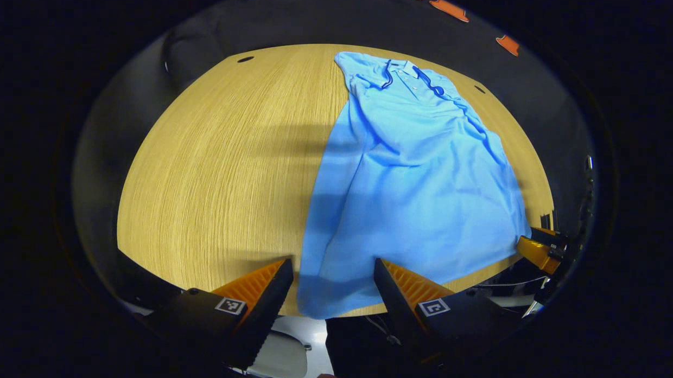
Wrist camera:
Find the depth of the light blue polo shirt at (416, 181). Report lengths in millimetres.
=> 191 mm
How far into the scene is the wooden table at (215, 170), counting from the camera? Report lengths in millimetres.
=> 183 mm
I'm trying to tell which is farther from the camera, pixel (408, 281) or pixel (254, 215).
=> pixel (254, 215)
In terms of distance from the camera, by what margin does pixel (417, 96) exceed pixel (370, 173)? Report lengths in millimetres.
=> 78 mm
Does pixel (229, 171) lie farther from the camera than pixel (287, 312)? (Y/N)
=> Y
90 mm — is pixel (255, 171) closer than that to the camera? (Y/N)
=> N
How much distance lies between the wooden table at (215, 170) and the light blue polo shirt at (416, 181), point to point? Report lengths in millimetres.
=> 251 mm
